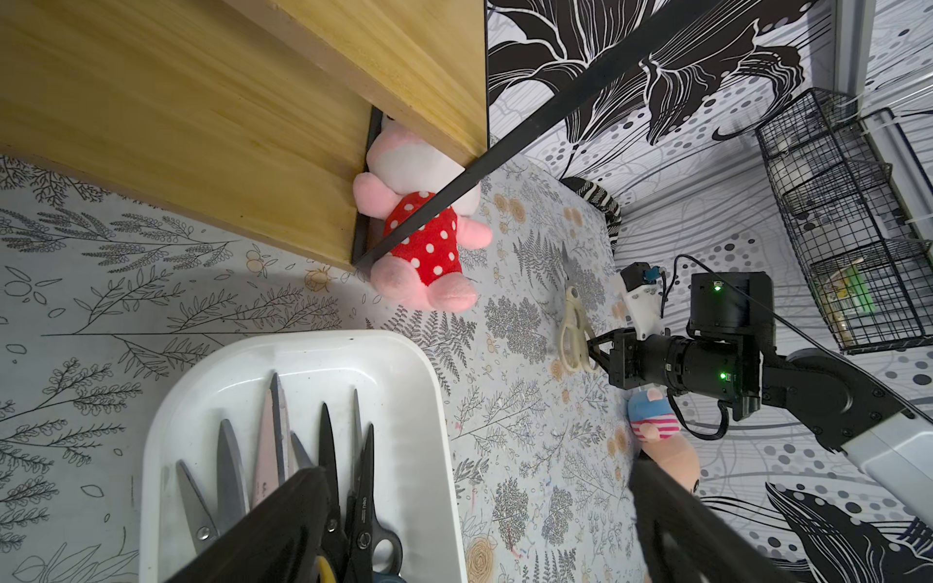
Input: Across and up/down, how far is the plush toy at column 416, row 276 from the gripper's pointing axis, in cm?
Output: Go 4.8 centimetres to the left and 2.8 centimetres down.
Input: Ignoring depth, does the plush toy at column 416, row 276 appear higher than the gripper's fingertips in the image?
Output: Yes.
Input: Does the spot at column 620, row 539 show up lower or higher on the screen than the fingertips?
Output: The spot at column 620, row 539 is lower in the image.
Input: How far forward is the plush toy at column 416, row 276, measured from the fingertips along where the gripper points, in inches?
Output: That'd be 7.7 inches.
